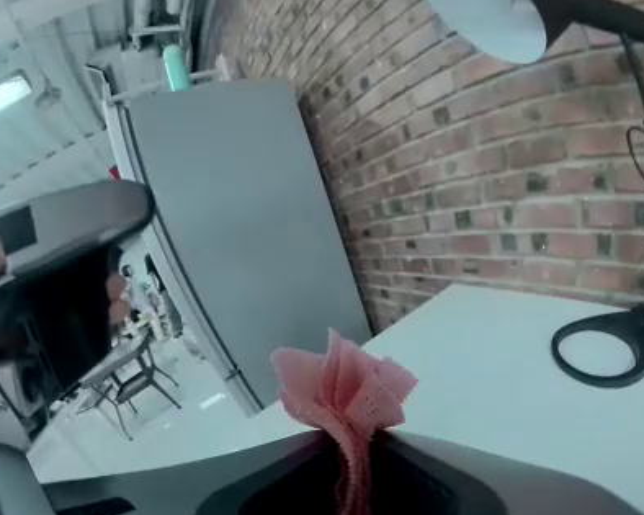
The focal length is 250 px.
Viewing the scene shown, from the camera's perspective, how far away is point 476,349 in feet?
1.056

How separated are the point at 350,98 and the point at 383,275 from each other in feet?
1.827

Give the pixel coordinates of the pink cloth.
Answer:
(347,383)

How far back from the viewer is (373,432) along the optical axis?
0.281ft

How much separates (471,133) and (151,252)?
29.81 inches

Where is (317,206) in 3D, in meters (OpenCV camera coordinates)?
(-0.014, -0.162, 0.799)

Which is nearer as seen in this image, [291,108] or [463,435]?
[463,435]

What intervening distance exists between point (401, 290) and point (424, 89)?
56.8 cm

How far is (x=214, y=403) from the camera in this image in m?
1.644

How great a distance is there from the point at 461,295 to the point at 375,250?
0.360 meters

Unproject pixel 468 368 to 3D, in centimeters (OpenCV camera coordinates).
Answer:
(20.9, 15.5, 29.0)

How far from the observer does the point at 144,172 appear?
57.1 centimetres

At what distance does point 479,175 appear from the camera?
0.442 meters

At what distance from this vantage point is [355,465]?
78 mm

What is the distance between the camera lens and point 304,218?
0.777 metres

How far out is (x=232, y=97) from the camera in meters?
0.679

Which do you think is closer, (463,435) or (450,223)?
(463,435)

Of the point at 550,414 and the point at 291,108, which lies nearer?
the point at 550,414
